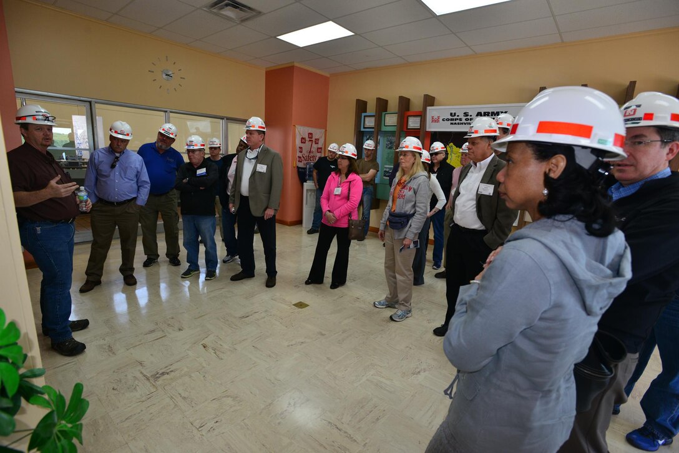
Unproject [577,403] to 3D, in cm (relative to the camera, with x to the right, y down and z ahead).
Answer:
(74, 55, 103)

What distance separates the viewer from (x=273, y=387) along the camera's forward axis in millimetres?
2133

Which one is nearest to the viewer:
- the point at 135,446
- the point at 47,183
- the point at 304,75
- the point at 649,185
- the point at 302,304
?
the point at 649,185

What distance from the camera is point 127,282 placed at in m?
3.56

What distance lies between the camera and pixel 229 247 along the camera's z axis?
443cm

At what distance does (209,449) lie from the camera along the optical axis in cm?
167

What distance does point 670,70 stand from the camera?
3.87 meters

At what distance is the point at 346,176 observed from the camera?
3.52 m

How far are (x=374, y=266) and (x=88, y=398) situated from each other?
3300mm

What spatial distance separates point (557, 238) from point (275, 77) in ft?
22.4

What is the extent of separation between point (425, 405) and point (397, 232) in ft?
4.56

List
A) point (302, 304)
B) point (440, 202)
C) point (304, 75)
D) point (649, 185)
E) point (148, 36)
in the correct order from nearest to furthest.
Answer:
1. point (649, 185)
2. point (302, 304)
3. point (440, 202)
4. point (148, 36)
5. point (304, 75)

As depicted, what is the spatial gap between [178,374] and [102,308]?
4.55 ft

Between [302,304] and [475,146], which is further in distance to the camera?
[302,304]

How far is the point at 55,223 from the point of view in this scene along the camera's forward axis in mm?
2252

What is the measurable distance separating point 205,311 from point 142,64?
418 centimetres

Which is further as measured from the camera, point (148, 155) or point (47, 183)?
point (148, 155)

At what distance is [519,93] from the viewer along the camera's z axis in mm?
4816

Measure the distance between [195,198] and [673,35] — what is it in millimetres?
5782

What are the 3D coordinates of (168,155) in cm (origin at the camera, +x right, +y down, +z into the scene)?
(-212, -89, 411)

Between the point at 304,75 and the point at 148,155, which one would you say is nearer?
the point at 148,155

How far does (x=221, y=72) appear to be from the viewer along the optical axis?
606cm

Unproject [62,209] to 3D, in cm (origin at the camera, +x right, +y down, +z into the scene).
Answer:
(-190, -11, 228)
